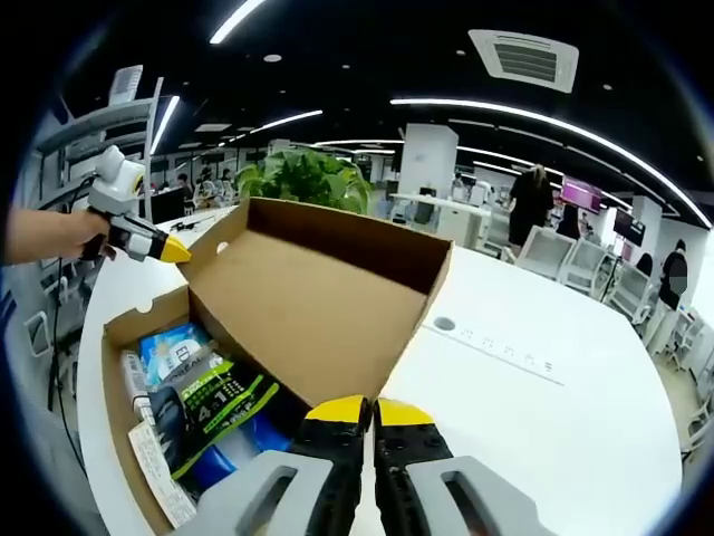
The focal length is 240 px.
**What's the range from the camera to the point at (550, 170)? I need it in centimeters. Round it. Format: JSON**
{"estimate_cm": 405}

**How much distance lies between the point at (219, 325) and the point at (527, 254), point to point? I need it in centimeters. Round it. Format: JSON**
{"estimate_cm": 197}

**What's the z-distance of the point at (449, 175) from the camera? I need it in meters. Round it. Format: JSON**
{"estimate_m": 5.03}

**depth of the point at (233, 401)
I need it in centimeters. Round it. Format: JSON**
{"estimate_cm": 15}

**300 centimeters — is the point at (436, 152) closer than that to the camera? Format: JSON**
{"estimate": false}

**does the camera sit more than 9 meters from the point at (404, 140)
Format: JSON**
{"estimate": false}

